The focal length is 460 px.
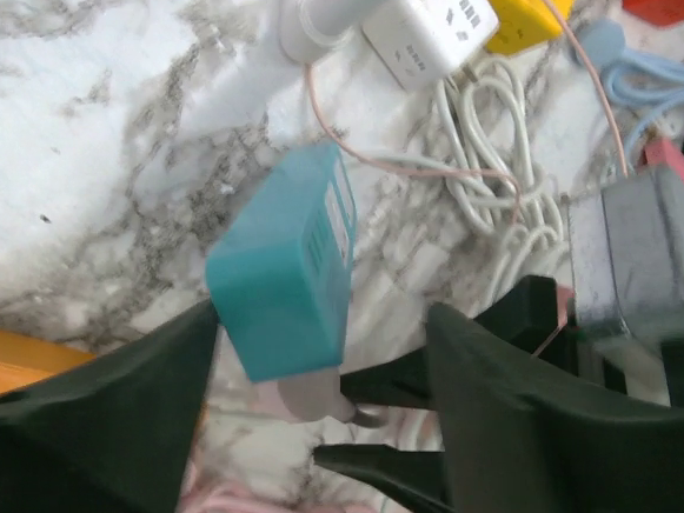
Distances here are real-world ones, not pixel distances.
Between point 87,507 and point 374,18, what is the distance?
0.29 meters

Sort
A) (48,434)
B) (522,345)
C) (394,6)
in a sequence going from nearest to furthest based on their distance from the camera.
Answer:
(48,434) < (522,345) < (394,6)

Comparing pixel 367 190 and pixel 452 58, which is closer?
pixel 452 58

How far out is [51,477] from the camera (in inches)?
2.53

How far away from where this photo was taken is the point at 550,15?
303 millimetres

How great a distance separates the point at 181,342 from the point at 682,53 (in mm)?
557

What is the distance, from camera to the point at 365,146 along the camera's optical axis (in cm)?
32.4

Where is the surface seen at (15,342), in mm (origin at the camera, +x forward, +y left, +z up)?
(235, 168, -44)

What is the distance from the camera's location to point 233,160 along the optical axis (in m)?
0.29

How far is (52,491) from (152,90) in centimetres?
24.8

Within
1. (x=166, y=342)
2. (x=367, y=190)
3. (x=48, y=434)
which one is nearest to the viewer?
(x=48, y=434)

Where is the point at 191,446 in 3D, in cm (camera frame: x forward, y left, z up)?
(12.5, 4.1, -5.2)

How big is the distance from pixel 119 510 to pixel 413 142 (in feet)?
0.99

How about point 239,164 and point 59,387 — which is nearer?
point 59,387

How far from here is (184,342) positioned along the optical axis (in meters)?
0.12

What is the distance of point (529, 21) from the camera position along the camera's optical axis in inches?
12.17

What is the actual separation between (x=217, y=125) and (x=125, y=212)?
0.07 m

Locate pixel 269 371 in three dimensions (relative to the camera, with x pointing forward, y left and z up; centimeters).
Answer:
(14.7, 2.3, -3.7)

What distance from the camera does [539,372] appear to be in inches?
3.45

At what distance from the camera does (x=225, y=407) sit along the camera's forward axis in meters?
0.30

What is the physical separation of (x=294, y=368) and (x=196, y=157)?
0.18 m

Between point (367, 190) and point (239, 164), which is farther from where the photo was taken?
point (367, 190)

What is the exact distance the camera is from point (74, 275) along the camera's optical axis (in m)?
0.26
